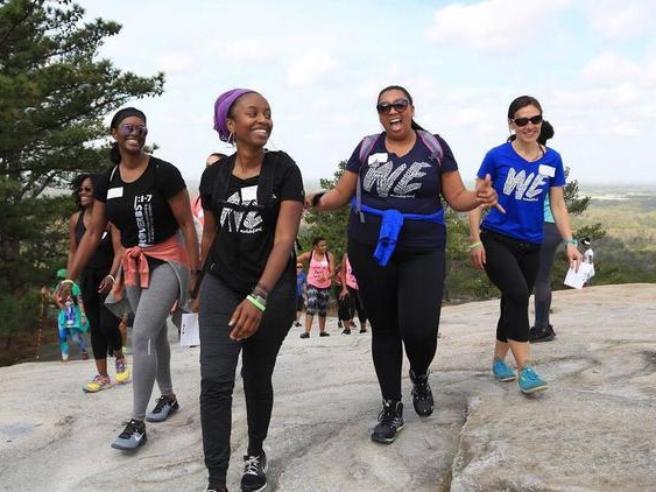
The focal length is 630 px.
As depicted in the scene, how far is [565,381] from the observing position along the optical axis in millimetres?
4573

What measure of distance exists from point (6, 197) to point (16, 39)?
4.09 meters

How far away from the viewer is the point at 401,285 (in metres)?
3.43

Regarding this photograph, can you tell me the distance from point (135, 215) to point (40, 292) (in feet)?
40.0

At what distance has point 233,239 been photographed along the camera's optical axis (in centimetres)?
302

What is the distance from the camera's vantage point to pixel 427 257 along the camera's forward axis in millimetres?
3411

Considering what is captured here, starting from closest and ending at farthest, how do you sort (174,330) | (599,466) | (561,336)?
(599,466) → (561,336) → (174,330)

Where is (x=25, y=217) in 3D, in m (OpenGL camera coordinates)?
(-7.59, 0.72, -15.30)

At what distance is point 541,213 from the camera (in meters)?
4.12

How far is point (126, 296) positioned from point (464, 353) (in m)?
3.01

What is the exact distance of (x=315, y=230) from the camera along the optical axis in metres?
30.8

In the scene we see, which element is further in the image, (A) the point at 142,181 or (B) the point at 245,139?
(A) the point at 142,181

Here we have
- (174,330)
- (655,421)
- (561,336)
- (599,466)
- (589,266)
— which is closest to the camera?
(599,466)

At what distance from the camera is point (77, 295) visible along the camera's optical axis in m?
11.1

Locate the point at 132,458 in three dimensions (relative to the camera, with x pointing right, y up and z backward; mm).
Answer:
(-1174, -1276, -3699)

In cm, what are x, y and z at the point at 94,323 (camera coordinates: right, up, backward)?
(-198, -66, -523)

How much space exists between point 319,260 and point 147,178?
6.59 metres

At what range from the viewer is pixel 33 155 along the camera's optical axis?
1582 centimetres

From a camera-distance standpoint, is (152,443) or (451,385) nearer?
(152,443)

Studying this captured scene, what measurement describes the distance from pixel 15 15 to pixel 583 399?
45.2ft

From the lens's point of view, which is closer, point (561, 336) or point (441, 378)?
point (441, 378)

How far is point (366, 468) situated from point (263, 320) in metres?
0.98

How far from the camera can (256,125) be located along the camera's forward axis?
2.98 metres
